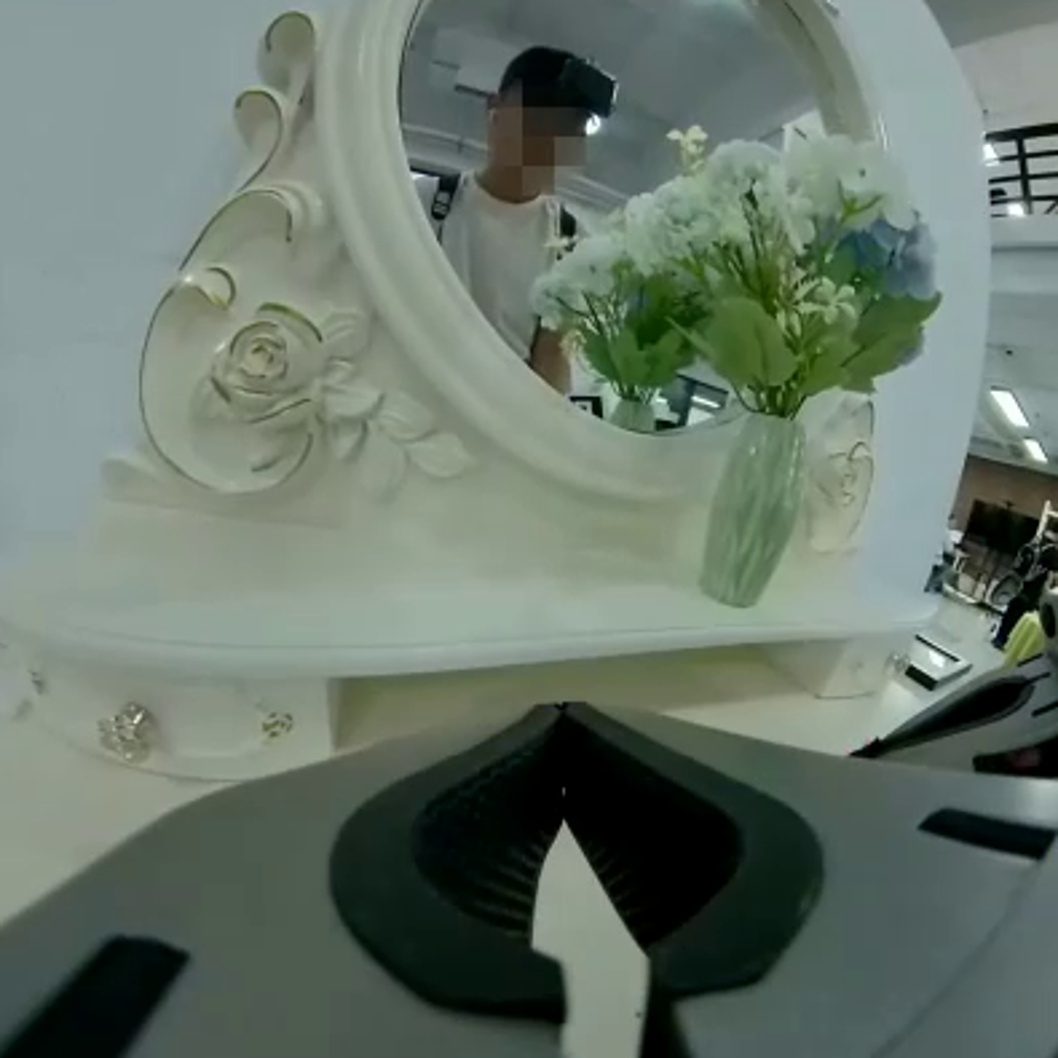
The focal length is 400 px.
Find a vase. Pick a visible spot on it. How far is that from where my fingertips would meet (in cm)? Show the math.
Where the fingertips would meet: at (576, 699), depth ≈ 11.0 cm
Vase: at (753, 507), depth ≈ 23.5 cm
Forward = object depth - fingertip depth = 23.5 - 11.0 = 12.5 cm
Right of the fingertips ≈ 11.9 cm
Down from the fingertips ≈ -5.7 cm
Distance = √(forward² + right² + down²) = √(12.5² + 11.9² + (-5.7)²) = 18.2 cm
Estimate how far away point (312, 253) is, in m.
0.186
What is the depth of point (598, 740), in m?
0.086
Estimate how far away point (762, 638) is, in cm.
23.6
